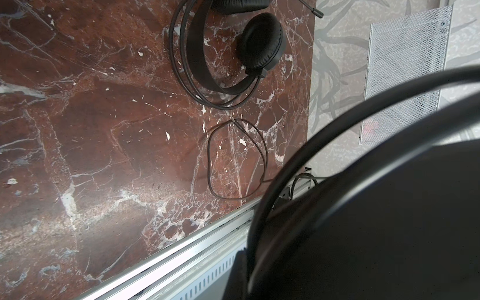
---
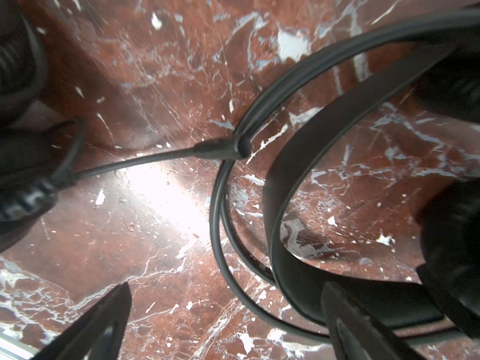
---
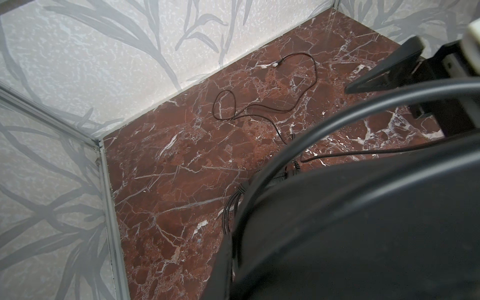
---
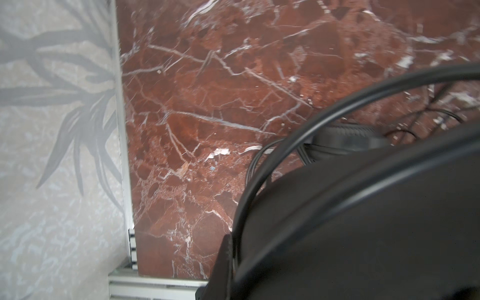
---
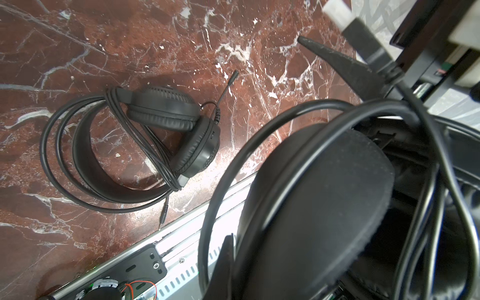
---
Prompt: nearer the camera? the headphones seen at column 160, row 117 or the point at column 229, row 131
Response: the headphones seen at column 160, row 117

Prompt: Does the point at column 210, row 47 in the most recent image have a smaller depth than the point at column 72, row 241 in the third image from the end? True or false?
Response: true

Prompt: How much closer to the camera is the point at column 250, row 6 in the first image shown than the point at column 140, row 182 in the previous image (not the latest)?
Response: 63 millimetres

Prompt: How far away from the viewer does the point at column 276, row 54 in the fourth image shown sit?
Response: 314 millimetres

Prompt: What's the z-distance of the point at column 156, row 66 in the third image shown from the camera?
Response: 606 millimetres

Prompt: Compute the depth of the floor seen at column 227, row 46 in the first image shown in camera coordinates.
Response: 400 millimetres

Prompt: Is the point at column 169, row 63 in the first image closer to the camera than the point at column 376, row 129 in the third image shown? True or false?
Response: true

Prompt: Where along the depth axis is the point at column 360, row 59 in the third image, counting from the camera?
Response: 613 millimetres

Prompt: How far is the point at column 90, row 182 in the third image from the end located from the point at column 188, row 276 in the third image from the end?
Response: 465 millimetres

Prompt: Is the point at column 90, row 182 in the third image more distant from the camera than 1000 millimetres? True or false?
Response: false

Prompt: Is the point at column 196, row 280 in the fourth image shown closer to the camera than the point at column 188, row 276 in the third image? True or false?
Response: true

